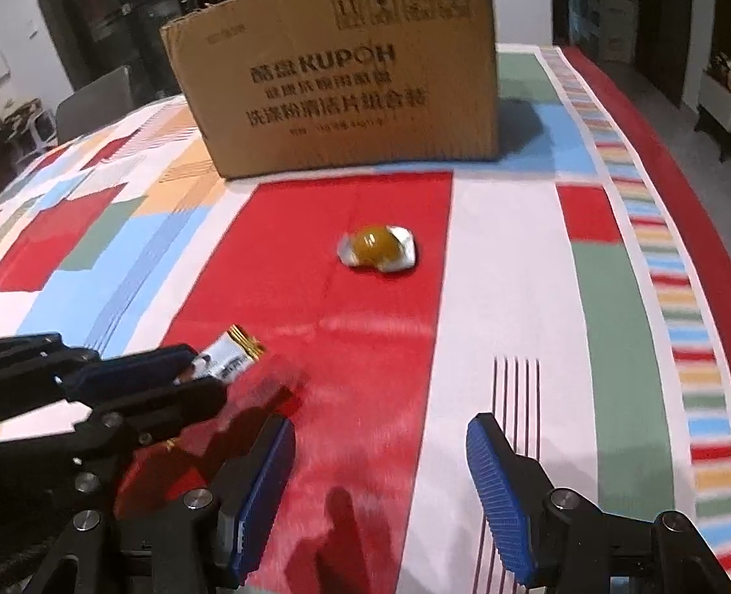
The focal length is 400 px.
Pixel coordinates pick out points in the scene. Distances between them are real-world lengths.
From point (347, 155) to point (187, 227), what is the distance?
138 mm

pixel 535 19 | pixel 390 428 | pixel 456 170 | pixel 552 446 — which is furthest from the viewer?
pixel 535 19

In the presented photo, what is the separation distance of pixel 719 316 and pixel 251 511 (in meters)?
0.225

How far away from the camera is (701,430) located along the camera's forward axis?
11.8 centimetres

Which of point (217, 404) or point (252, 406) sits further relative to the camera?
point (252, 406)

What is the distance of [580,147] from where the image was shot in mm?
267

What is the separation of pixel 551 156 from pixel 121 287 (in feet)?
1.105

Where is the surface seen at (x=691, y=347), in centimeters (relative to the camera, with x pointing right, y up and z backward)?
(15.6, -2.3, -14.4)

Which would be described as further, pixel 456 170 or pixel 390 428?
pixel 456 170

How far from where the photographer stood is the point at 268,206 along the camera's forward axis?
0.936 ft

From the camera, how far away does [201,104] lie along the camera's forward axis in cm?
26.6

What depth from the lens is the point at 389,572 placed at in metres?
0.117

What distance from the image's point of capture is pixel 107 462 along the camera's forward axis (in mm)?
91

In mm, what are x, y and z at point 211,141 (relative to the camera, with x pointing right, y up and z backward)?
(-126, 128, -294)

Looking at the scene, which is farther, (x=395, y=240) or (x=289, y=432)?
(x=395, y=240)

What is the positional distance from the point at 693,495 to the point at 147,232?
1.315 ft

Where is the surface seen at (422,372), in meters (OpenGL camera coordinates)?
(0.025, -0.033, -0.170)

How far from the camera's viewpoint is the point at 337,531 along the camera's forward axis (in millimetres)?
131

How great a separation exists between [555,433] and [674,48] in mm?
3008

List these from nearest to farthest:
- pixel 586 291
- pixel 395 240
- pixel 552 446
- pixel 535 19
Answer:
1. pixel 552 446
2. pixel 586 291
3. pixel 395 240
4. pixel 535 19

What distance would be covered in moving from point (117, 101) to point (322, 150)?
810 mm

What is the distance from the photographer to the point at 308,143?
0.283 m

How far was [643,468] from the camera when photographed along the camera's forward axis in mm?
118
